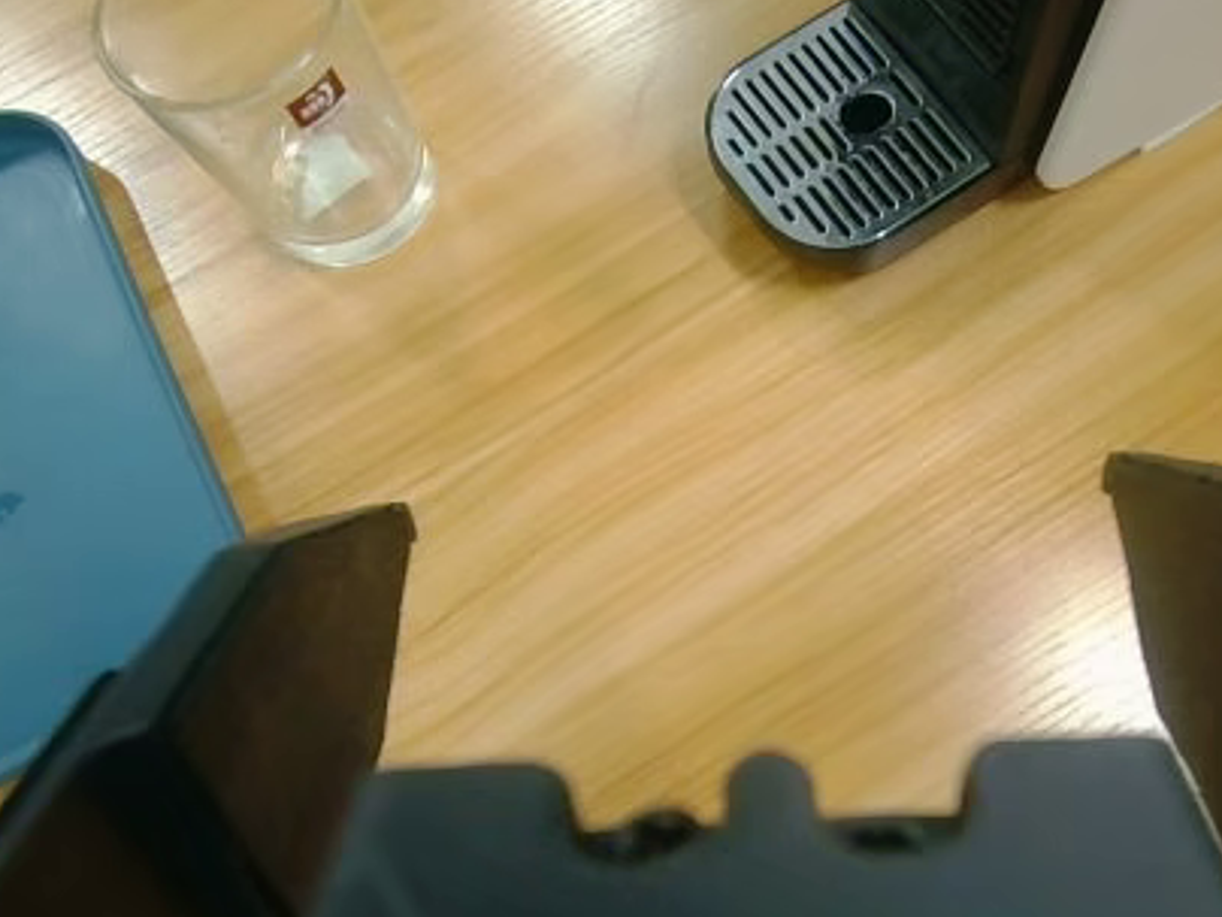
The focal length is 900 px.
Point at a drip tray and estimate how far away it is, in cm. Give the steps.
Pixel: (833, 137)
Endpoints: (759, 51), (906, 225)
Span in the image = sqrt((906 - 759)^2 + (225 - 51)^2) = 228 px
Physical span ≈ 8.2 cm
Distance = focal length * physical span / span in the image = 900 * 8.2 / 228 = 32.4 cm
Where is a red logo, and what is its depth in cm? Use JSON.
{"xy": [322, 98], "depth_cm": 25.7}
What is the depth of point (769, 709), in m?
0.288
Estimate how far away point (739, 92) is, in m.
0.309
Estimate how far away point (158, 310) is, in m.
0.324
